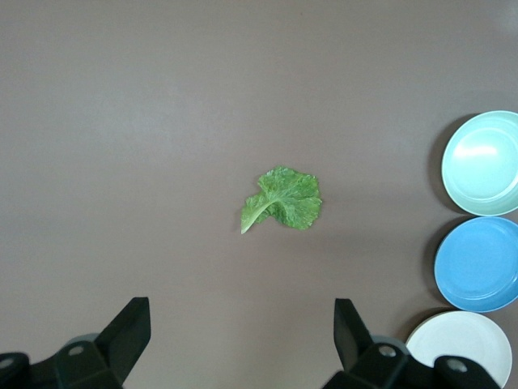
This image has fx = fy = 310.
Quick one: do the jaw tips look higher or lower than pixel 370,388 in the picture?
higher
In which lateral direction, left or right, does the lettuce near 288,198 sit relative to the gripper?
right
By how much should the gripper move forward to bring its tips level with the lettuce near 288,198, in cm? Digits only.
43.9
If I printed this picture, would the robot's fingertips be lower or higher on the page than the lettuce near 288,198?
lower
